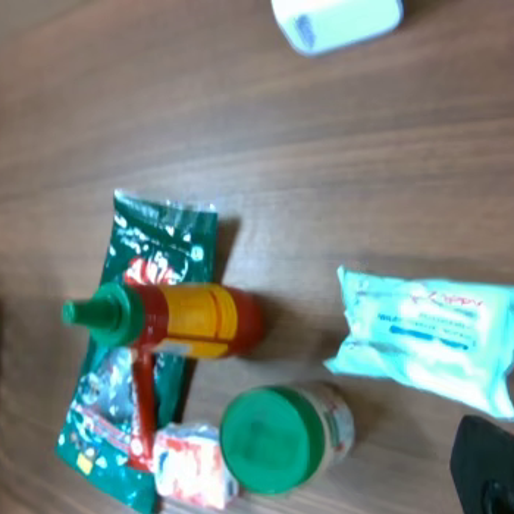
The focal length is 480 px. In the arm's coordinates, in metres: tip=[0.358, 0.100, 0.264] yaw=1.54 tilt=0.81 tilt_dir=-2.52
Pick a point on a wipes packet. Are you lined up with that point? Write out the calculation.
Wipes packet: at (435, 339)
Going straight down, the gripper lands at: (434, 381)
Offset right in the picture: about 0.001 m
Offset up in the picture: about 0.025 m
Picture right, in the arm's axes = (cos(yaw), sin(yaw)) = (cos(1.54), sin(1.54)) = (0.031, 1.000)
Picture up, in the arm's axes = (-sin(yaw), cos(yaw)) = (-1.000, 0.031)
Move = offset right * picture right + offset up * picture up = 0.001 * (0.031, 1.000) + 0.025 * (-1.000, 0.031) = (-0.025, 0.002) m
New position = tip + move = (0.358, 0.100) + (-0.025, 0.002) = (0.333, 0.102) m
Distance to move = sqrt((-0.025)^2 + 0.002^2) = 0.025 m
Lined up (within 0.02 m)? 0.025 >= 0.02, so no
